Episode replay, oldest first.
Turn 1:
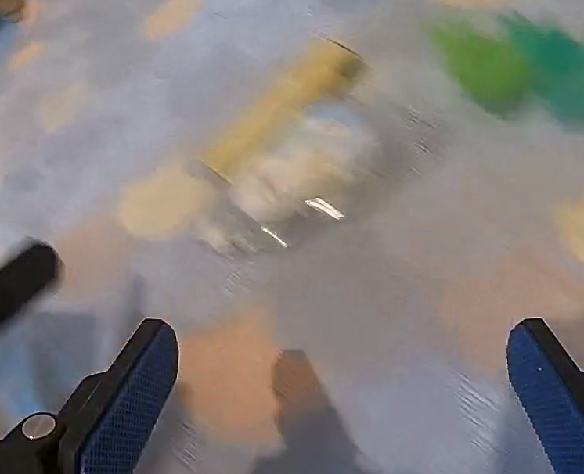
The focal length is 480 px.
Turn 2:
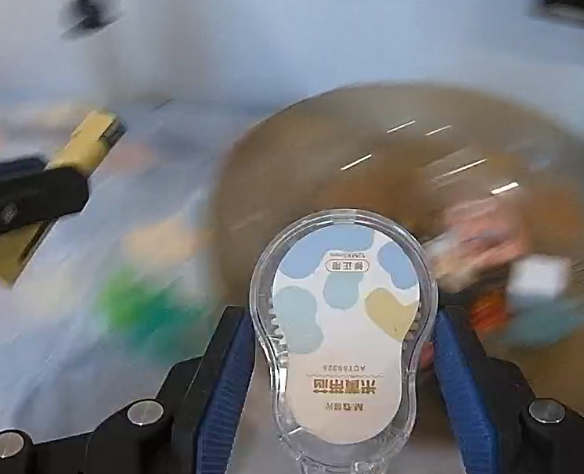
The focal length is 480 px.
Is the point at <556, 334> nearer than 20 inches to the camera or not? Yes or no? Yes
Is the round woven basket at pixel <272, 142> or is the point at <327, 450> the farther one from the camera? round woven basket at pixel <272, 142>
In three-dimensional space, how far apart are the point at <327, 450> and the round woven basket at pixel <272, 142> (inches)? 9.0
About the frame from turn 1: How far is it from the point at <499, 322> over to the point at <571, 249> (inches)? 1.3
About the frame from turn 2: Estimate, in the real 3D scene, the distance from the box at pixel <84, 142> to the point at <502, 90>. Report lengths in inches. 13.8
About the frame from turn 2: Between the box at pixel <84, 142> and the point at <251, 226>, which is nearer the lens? box at pixel <84, 142>
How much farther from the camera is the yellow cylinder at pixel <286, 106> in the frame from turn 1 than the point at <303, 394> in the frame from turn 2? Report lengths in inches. 3.3
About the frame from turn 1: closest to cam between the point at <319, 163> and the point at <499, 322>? point at <499, 322>
